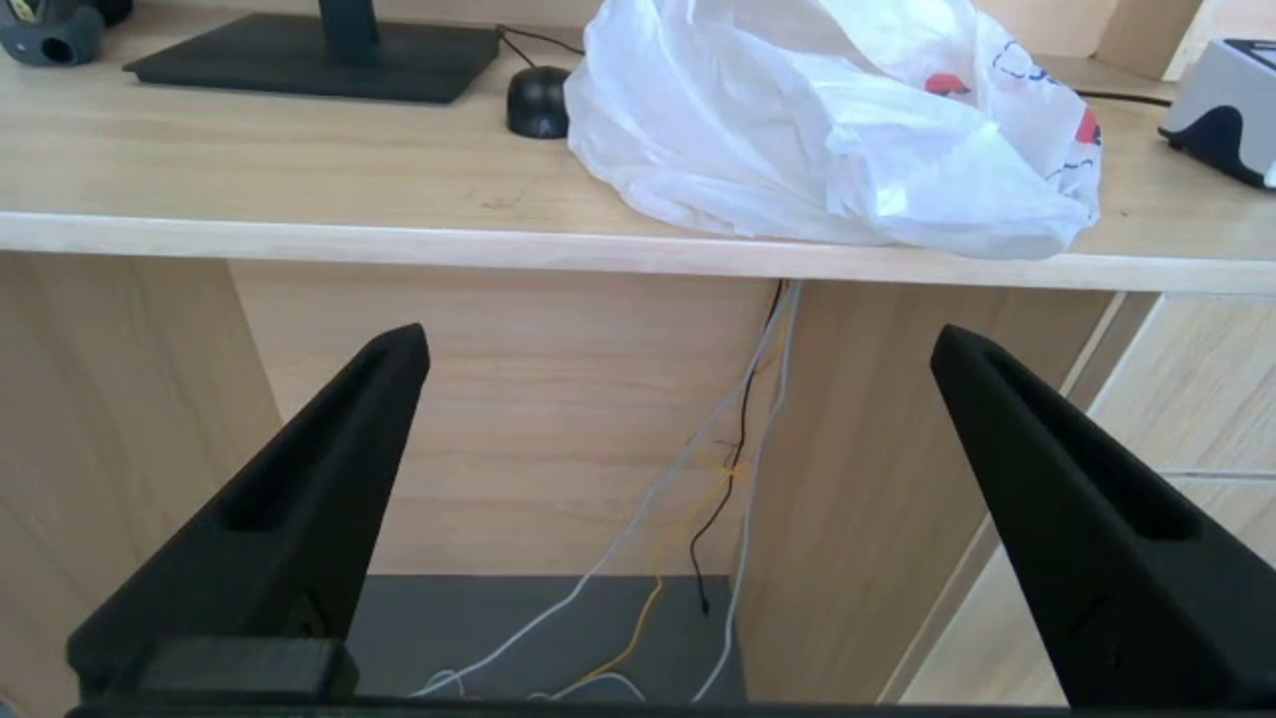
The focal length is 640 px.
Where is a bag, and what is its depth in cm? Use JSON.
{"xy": [838, 110], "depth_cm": 21.3}
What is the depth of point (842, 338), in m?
0.70
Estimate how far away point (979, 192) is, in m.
0.23
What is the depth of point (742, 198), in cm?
29.6
